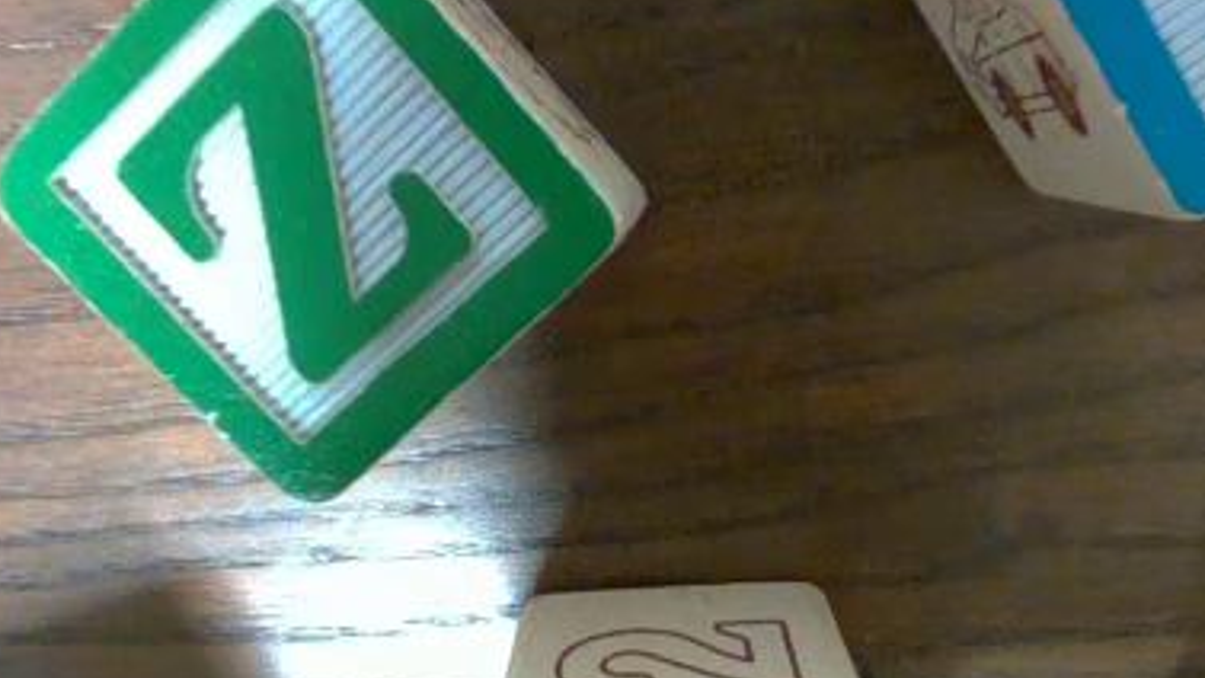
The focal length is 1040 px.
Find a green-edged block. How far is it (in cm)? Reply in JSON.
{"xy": [321, 193], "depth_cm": 6.4}
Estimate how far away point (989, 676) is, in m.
0.106
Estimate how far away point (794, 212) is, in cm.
9.3
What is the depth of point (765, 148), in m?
0.092
